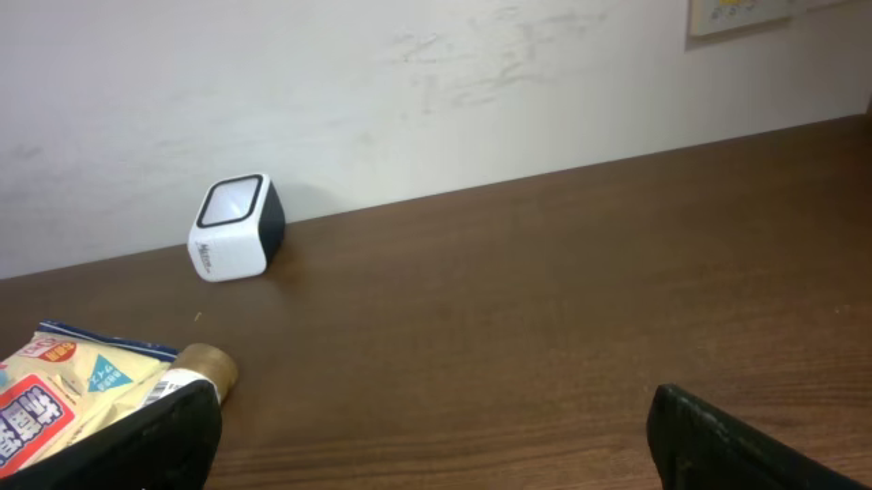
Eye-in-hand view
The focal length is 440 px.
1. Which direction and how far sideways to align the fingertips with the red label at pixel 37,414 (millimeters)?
254 left
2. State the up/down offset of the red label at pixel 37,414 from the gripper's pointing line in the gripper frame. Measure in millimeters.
146 down
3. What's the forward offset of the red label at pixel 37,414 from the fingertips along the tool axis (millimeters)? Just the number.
137
